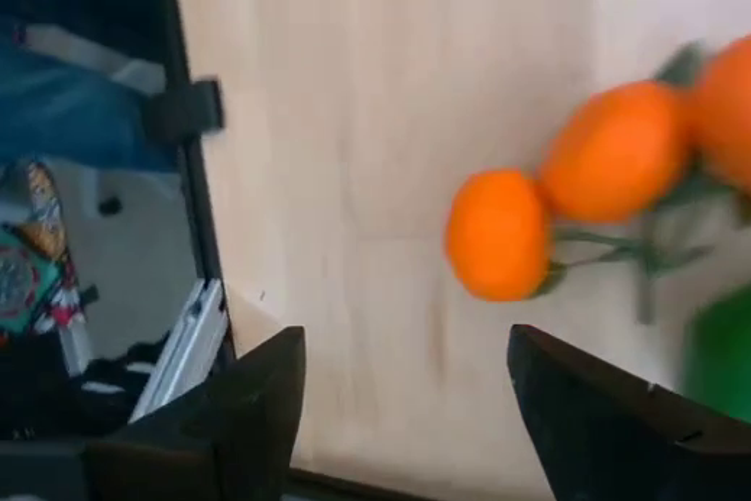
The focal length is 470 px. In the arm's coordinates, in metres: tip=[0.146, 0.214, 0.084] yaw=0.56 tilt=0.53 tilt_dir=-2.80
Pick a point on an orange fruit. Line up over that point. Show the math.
Orange fruit: pixel (498, 222)
Spot straight below the gripper: (470, 287)
Error right in the picture ≈ 0.009 m
Error up in the picture ≈ 0.023 m
Picture right, in the arm's axes = (cos(yaw), sin(yaw)) = (cos(0.56), sin(0.56)) = (0.847, 0.531)
Picture up, in the arm's axes = (-sin(yaw), cos(yaw)) = (-0.531, 0.847)
Move = error right · picture right + error up · picture up = 0.009 · (0.847, 0.531) + 0.023 · (-0.531, 0.847) = (-0.005, 0.024) m
Goal = tip + move = (0.146, 0.214) + (-0.005, 0.024) = (0.141, 0.238) m
Distance to move = √((-0.005)² + 0.024²) = 0.025 m
Lined up before moving (within 0.02 m)? 0.025 ≥ 0.02, so no
